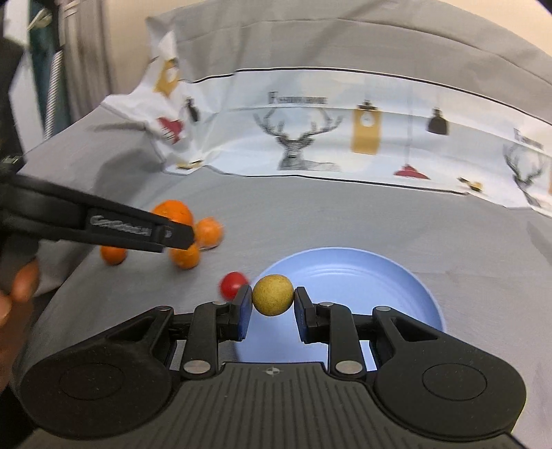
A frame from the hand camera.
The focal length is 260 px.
Q: When you look at this photo, can you tell me which of the two, the small yellow fruit at (273, 294) or the spot at (56, 193), is positioned farther away from the camera that took it? Return JSON.
A: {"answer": "small yellow fruit at (273, 294)"}
Q: how far away is the spot at (353, 244) from the camera in this shot
Measure in centimeters. Return JSON.
A: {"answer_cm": 33.3}
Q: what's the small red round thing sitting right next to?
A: It's on the grey cloth right next to the plate.
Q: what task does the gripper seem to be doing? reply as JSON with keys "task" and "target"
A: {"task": "placing a small yellow fruit", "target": "plate"}
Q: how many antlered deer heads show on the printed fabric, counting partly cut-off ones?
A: Two antlered deer heads show, one of them cut off at the right edge.
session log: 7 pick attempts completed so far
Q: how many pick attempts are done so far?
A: 7 pick attempts
